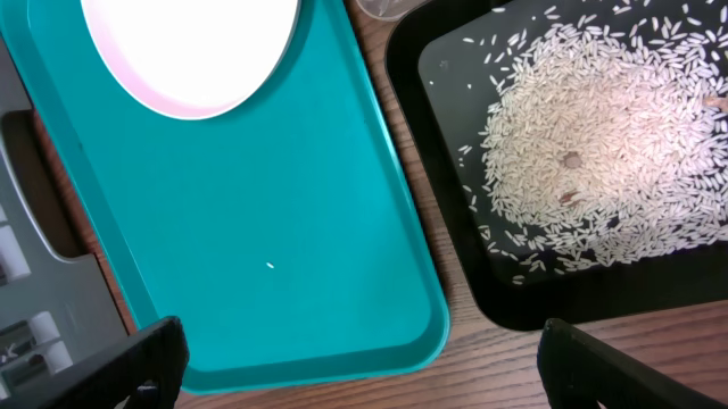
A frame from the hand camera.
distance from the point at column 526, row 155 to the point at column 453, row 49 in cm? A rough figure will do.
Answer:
8
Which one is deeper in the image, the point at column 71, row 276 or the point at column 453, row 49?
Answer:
point at column 71, row 276
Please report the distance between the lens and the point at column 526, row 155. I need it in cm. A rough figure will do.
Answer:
22
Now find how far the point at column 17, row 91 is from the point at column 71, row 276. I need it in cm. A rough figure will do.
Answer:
19
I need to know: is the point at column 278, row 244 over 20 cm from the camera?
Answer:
yes
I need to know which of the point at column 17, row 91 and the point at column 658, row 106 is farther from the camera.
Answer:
point at column 17, row 91
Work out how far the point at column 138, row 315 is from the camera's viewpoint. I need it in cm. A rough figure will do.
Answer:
36
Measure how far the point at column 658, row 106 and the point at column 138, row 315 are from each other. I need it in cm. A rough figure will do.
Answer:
44
